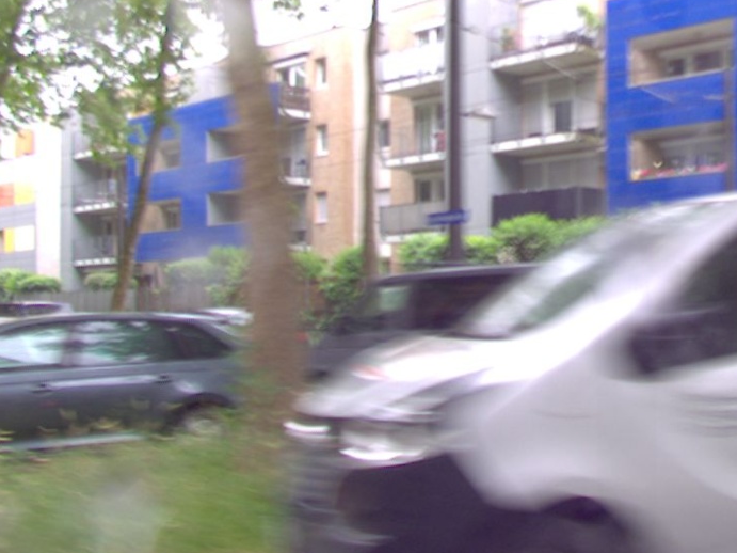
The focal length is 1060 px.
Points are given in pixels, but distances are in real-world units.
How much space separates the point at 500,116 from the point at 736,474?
3316cm

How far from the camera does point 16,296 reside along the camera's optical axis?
5772 cm

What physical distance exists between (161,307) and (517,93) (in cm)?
2602

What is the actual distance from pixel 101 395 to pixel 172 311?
3593 centimetres

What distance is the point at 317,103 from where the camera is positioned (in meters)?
46.3

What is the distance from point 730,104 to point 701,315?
24696 mm

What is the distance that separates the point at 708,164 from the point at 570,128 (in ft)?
18.6

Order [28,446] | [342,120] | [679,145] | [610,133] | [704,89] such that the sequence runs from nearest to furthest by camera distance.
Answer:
[28,446] < [679,145] < [610,133] < [704,89] < [342,120]

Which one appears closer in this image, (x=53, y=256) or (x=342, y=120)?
(x=342, y=120)

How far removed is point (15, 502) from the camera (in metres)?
8.34

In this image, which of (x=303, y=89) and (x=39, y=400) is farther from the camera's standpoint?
(x=303, y=89)

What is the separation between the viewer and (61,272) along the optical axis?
67.9 metres

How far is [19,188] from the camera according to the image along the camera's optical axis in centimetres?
6905

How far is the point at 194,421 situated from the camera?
9.68 m

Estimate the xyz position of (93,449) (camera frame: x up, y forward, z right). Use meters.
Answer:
(-1.42, 9.48, -2.24)

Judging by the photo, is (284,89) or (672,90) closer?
(672,90)

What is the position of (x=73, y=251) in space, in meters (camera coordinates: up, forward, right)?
(1.29, 60.23, -15.23)

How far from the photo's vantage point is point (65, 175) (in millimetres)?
60888

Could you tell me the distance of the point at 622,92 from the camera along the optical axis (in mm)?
31320

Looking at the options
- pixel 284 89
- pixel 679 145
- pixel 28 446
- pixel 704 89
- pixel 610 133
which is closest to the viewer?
pixel 28 446

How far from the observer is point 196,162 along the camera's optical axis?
5041cm

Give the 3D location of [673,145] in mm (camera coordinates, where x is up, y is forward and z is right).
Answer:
(3678, 29735, 8783)

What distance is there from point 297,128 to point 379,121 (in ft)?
88.1
